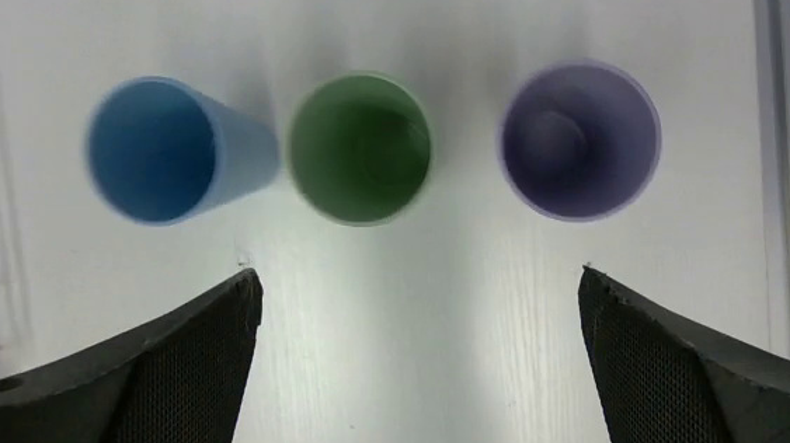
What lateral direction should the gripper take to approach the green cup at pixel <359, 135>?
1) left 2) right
1) left
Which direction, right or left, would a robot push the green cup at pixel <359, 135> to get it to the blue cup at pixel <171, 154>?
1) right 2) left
2) left
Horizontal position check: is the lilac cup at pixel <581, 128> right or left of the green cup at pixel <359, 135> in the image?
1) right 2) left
1) right
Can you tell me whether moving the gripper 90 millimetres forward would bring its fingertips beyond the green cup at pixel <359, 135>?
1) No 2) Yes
1) No
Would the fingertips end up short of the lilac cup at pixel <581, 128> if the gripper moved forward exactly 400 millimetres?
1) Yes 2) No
2) No
